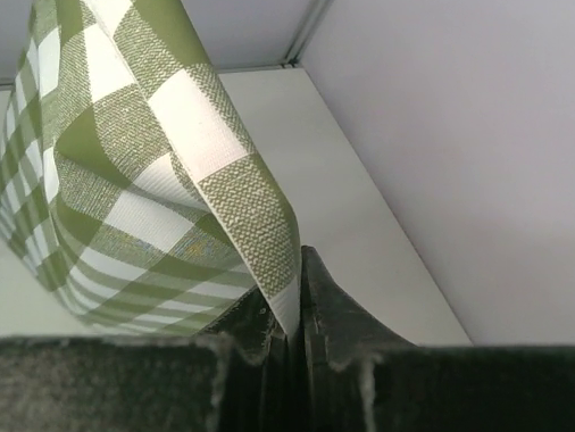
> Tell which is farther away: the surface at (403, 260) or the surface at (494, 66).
The surface at (403, 260).
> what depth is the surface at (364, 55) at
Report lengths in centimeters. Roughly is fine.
90 cm.
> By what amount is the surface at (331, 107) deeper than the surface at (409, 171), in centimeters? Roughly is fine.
14 cm.
